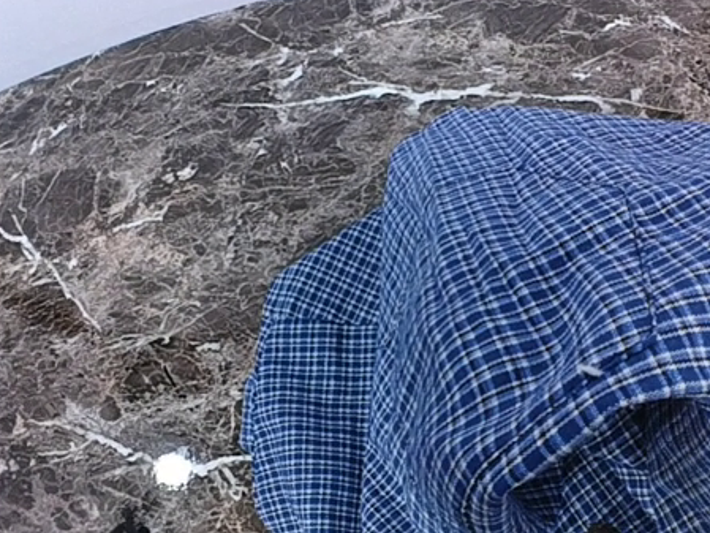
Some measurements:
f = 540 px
How far back from the lens is pixel (680, 517) in centimeters?
Answer: 12.7 cm
i need the depth for pixel (464, 215)
I need it in centimeters.
Answer: 18.0 cm
Pixel (707, 133) vs pixel (97, 171), which is nearer the lens?
Answer: Pixel (707, 133)
What's the z-distance of pixel (0, 307) from the camera in centimeters?
Answer: 36.4 cm
